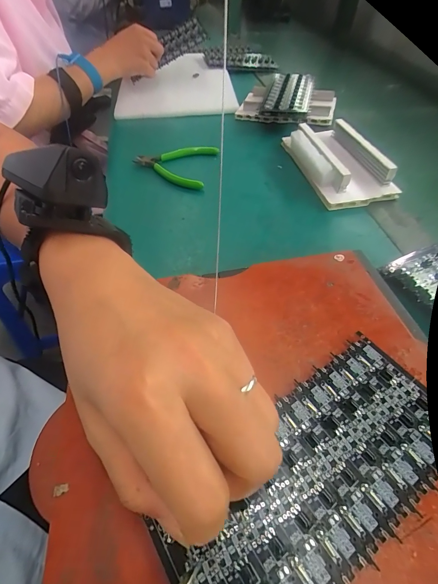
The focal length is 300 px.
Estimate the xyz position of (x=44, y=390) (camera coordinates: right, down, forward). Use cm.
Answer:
(-19.6, 11.0, 33.4)

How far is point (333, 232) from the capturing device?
33.2 cm

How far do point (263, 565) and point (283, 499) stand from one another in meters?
0.027

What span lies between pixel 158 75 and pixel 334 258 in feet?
1.765

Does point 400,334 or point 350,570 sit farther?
point 400,334

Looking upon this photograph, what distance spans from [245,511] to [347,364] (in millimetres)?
101

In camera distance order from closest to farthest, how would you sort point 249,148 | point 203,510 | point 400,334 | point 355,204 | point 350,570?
point 203,510
point 350,570
point 400,334
point 355,204
point 249,148

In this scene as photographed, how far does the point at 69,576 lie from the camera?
131 millimetres

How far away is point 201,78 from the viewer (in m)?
0.588

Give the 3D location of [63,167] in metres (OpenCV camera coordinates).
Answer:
(-0.076, -0.061, 0.145)

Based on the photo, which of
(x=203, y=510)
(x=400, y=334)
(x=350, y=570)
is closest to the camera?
(x=203, y=510)

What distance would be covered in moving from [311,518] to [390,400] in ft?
0.256

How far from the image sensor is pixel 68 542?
5.43 inches

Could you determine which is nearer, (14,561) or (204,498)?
(204,498)

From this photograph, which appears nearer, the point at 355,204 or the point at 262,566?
the point at 262,566

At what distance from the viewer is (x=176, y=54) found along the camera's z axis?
563 mm

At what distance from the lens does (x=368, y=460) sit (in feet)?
0.506

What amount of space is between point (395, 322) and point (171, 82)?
1.948ft

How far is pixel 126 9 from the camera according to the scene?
1.005 metres

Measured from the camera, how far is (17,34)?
0.451 metres

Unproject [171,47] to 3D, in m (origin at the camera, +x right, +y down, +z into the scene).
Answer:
(-0.090, -0.467, 0.568)

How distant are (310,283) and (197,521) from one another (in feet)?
0.590

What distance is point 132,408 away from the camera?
9.8 cm
